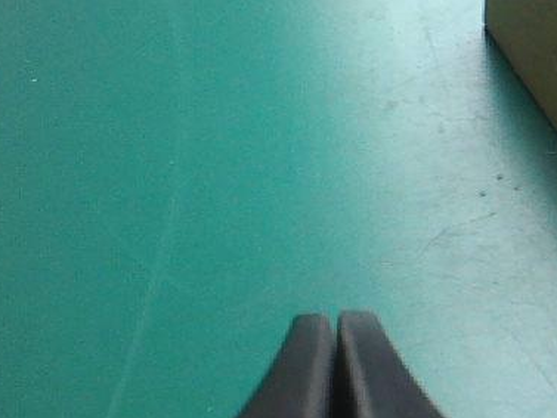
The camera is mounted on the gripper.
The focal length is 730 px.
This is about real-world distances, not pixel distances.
pixel (76, 157) → pixel (121, 389) length: 5.8 in
3D distance between pixel (278, 364) and pixel (297, 121): 12.4 in
measured distance pixel (244, 200) to pixel (12, 133): 6.2 in
depth reading for pixel (244, 200): 14.9 in
pixel (121, 389) depth: 13.1 in
pixel (120, 11) observed depth: 19.5 in
